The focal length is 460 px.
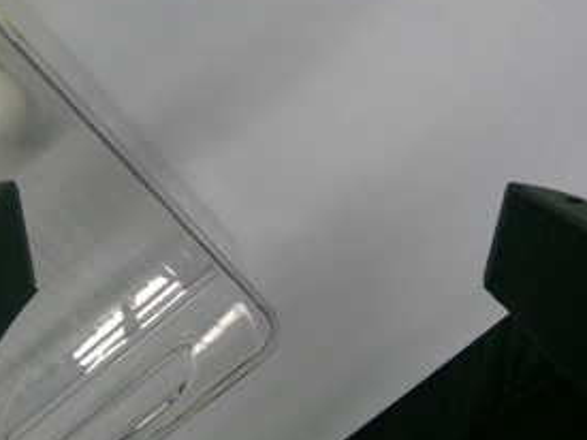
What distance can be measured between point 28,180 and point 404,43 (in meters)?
0.161

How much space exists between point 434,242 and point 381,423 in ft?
0.489

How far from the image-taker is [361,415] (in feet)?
0.804

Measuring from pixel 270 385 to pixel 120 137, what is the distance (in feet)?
0.446

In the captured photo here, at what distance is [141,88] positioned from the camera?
17.4 cm

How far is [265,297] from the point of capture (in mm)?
212

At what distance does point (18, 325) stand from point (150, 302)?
0.186 ft

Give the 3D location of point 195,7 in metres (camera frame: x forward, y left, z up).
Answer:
(0.172, 0.037, 0.080)

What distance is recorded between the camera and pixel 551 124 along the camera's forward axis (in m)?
0.227

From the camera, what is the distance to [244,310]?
0.692 ft

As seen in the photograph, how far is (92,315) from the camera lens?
192mm

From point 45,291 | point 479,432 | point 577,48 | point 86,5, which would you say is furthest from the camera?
point 479,432

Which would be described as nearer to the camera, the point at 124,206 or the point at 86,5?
the point at 86,5

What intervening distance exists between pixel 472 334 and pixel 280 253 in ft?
0.374

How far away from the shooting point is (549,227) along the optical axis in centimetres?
8.3

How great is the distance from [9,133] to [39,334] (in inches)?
3.55

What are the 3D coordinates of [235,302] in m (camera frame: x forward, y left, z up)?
(0.209, 0.027, -0.037)

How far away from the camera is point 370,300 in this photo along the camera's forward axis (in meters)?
0.227

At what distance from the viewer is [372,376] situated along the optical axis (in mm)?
240

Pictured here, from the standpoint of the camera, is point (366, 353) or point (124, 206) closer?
point (124, 206)

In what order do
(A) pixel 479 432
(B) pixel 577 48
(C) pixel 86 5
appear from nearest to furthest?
(C) pixel 86 5
(B) pixel 577 48
(A) pixel 479 432

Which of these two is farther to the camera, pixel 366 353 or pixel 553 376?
pixel 553 376

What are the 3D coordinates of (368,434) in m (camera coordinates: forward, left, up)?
(0.309, -0.048, -0.141)
